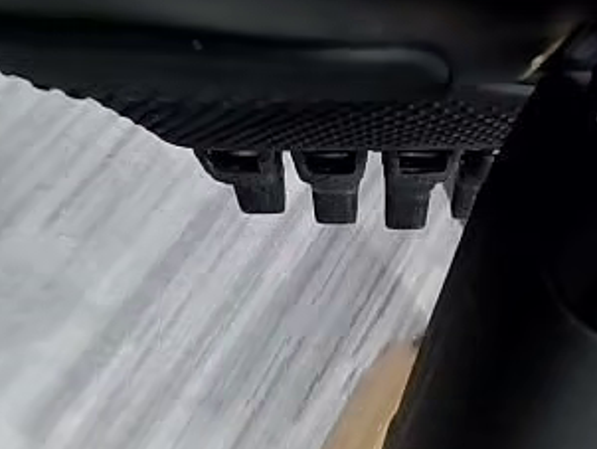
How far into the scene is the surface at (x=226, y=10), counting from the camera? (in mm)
It's roughly 57 mm from the lens.
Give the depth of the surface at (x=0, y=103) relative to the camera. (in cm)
Approximately 62 cm.
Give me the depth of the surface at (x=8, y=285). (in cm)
64 cm from the camera.
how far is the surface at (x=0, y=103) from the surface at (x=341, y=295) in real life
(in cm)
Estimated: 53 cm.
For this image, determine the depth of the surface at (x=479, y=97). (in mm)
About 67 mm from the camera.
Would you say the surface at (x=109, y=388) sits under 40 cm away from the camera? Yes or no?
no
